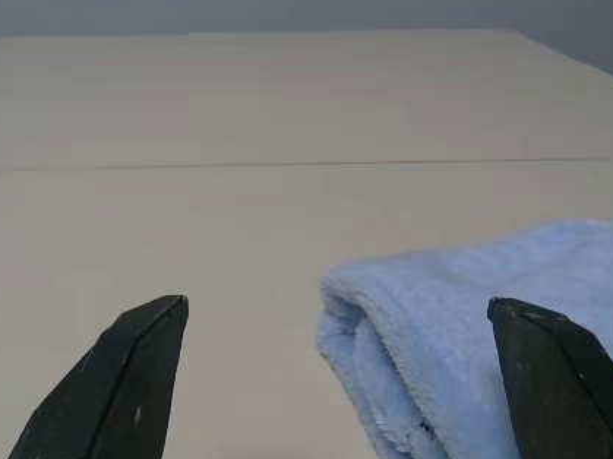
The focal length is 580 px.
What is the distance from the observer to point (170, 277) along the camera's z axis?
0.300 meters

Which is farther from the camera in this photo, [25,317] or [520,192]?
[520,192]

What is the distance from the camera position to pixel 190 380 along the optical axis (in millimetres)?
231

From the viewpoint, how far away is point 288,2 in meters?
0.831

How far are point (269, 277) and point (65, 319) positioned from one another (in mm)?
104

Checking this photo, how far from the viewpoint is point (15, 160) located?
1.456 feet

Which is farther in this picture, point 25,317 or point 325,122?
point 325,122

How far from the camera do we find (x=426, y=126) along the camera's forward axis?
52.4 cm

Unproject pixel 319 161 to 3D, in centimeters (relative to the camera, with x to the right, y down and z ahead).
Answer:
(1.0, -5.1, 44.8)

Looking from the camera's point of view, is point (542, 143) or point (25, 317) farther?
point (542, 143)

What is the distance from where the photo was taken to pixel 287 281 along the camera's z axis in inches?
11.82

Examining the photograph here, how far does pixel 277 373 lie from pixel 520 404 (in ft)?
0.459

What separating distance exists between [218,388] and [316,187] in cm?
20.5

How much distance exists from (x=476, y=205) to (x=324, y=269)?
132mm

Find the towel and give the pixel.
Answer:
(446, 353)

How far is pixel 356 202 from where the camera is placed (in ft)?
1.264

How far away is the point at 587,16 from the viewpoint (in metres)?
0.896

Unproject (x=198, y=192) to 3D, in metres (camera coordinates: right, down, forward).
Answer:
(-0.074, -0.025, 0.396)
